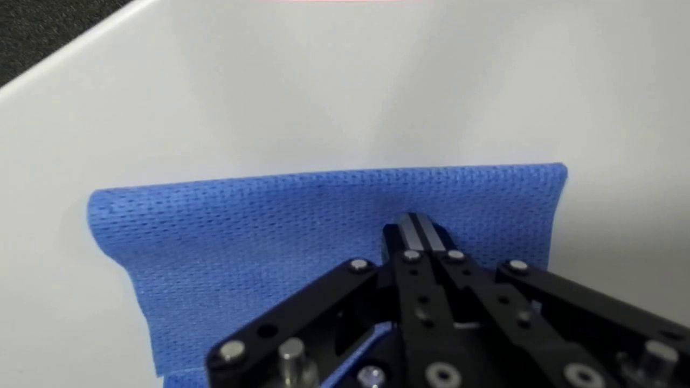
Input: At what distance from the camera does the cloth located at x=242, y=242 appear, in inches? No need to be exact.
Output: 7 inches
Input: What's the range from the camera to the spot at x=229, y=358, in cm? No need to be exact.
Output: 8 centimeters
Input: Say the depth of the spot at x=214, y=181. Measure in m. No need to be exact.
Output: 0.16 meters
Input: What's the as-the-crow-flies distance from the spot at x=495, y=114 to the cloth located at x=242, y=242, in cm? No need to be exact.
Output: 12 centimeters
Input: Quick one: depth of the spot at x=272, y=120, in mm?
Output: 156 millimeters
